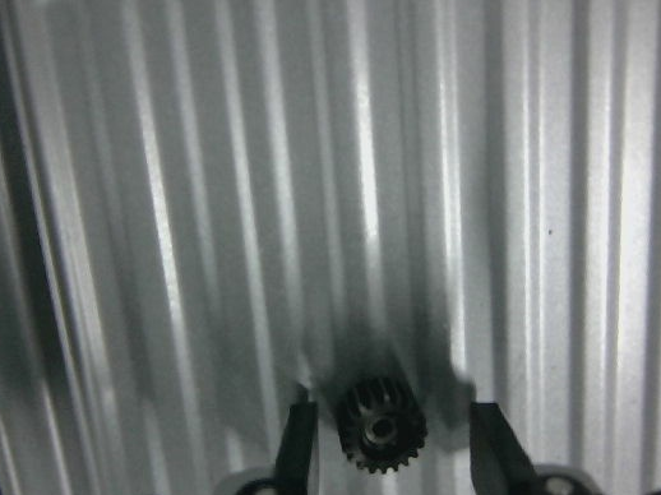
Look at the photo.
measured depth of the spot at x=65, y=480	6.3 inches
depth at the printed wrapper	printed wrapper not visible
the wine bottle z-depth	can't see any wine bottle
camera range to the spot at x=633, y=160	5.6 inches
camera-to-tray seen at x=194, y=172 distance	5.5 inches
